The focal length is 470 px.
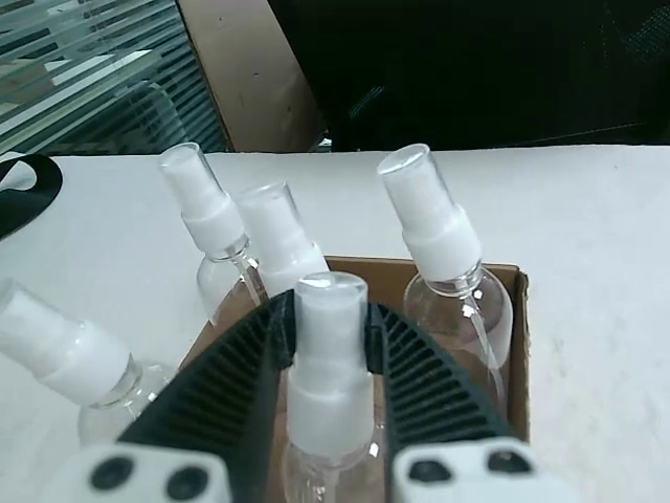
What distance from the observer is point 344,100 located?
0.561 meters

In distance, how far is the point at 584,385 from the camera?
247mm

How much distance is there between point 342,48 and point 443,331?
42.9cm

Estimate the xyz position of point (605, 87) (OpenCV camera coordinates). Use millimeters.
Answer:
(265, -166, 478)

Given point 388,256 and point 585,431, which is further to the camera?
point 388,256

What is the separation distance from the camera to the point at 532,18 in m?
0.438

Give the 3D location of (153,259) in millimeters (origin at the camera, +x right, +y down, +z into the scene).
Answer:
(-159, 6, 397)

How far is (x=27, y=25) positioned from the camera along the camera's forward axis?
2.655ft

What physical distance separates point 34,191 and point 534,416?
535 mm

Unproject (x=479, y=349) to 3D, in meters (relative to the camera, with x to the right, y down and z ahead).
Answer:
(0.049, 0.035, 0.169)

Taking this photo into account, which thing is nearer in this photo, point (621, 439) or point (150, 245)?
point (621, 439)

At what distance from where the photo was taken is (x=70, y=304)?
368 millimetres

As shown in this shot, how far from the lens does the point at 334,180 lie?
442mm

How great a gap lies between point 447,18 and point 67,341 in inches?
17.39

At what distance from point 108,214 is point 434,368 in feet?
1.454

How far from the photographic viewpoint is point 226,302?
216 millimetres

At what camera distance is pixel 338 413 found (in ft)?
0.440

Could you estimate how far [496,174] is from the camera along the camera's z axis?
403 mm

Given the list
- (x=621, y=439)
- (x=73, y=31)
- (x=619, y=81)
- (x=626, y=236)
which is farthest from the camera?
(x=73, y=31)

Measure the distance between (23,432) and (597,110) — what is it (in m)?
0.568

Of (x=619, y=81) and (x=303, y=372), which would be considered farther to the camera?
(x=619, y=81)

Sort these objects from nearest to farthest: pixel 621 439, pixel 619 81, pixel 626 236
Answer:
1. pixel 621 439
2. pixel 626 236
3. pixel 619 81

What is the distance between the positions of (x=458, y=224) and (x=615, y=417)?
0.509 feet
